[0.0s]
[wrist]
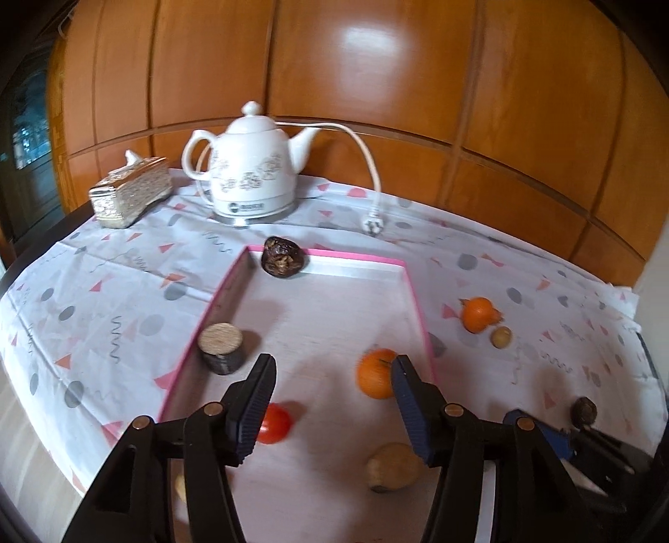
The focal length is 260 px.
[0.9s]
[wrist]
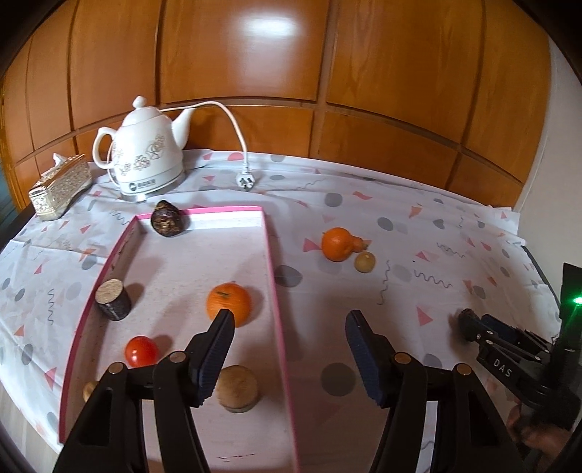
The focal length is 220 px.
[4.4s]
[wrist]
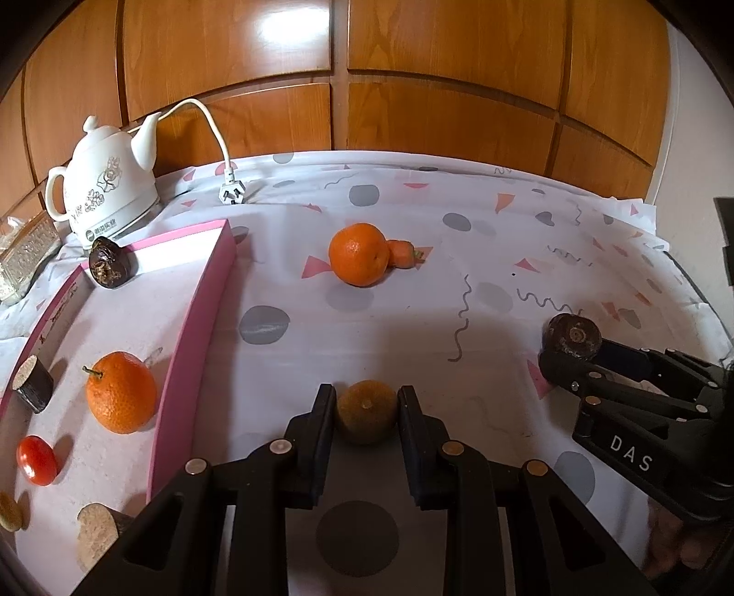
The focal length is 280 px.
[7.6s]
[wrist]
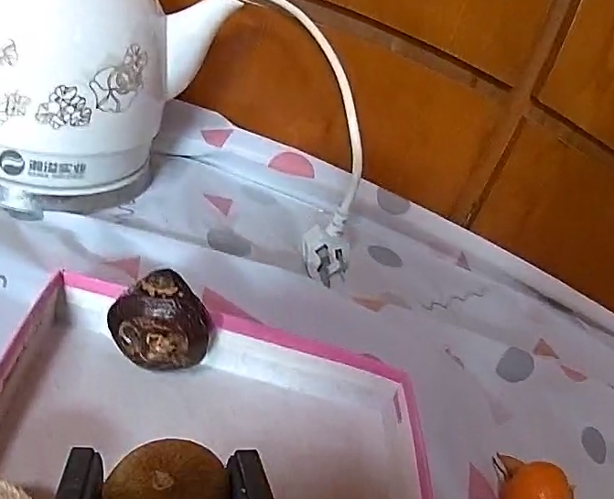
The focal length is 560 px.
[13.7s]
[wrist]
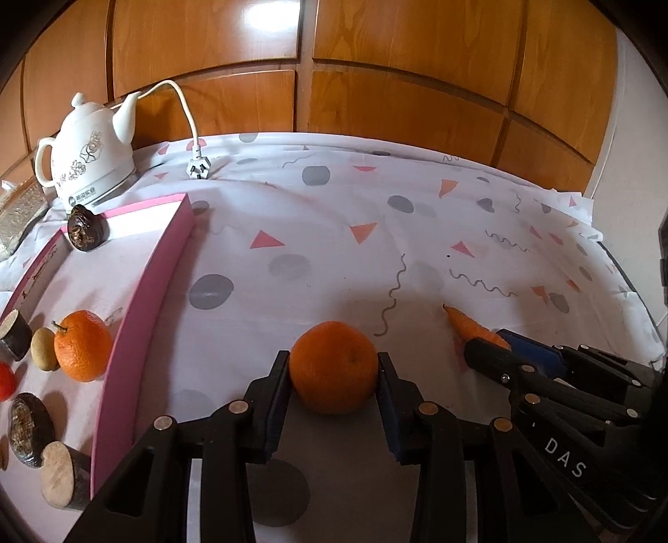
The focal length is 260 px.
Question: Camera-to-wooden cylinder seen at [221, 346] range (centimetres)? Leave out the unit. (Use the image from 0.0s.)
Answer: 17.6

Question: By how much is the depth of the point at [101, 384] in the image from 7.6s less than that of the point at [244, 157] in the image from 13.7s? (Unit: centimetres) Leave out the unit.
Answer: 9.7

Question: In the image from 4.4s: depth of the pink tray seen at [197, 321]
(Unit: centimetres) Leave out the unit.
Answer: 12.7

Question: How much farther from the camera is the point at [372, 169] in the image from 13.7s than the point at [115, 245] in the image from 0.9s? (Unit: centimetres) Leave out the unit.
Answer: 5.7

